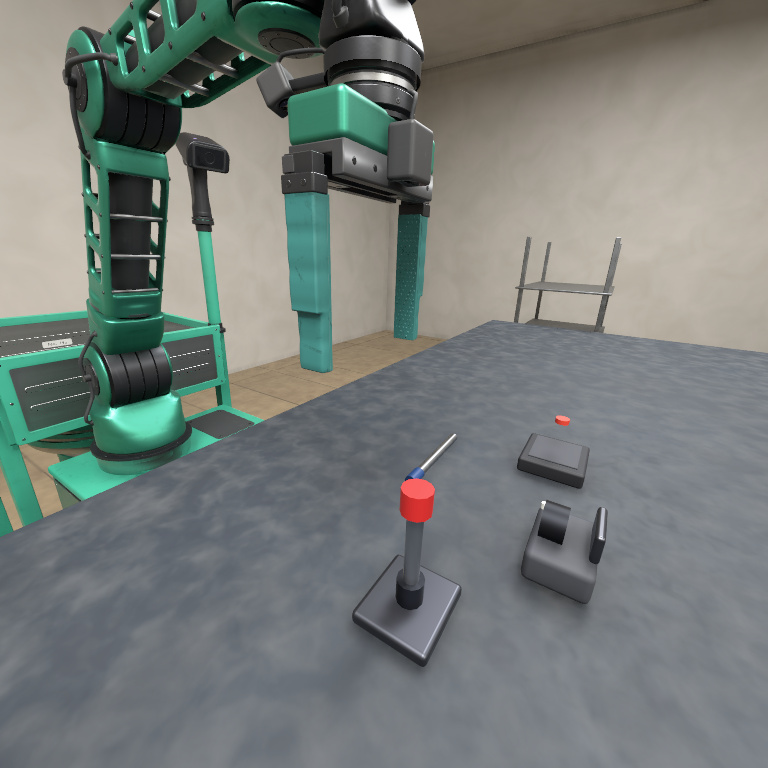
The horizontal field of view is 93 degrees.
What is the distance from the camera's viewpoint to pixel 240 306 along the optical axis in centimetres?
360.8

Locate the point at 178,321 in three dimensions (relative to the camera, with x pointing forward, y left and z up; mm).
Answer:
(1084, 615, 187)

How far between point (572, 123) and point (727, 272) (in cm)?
227.6

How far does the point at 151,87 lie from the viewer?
404 mm

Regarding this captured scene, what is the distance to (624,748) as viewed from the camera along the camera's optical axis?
26.7 centimetres

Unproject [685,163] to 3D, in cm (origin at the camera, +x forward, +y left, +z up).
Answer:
(363.5, -302.8, 221.4)

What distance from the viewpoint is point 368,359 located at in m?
4.33

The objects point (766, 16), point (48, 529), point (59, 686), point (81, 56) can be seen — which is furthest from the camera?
point (766, 16)

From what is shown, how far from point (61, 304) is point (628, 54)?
5.53 metres

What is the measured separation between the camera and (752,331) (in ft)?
12.16

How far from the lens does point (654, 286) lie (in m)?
4.03

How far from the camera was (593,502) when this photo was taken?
537 millimetres

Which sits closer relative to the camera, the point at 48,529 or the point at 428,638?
the point at 428,638

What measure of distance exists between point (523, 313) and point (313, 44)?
497.7 centimetres

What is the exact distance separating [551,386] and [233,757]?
0.99 m

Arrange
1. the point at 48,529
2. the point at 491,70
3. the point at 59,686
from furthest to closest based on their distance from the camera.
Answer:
1. the point at 491,70
2. the point at 48,529
3. the point at 59,686

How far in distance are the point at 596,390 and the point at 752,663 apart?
759mm

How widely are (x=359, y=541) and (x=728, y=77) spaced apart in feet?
17.27

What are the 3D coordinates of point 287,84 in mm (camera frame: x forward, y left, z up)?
(279, 74, 231)

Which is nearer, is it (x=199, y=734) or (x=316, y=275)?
(x=316, y=275)

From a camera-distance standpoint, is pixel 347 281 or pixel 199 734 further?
pixel 347 281

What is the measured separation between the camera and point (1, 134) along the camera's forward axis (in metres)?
2.06

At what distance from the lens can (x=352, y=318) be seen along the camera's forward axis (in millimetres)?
5218
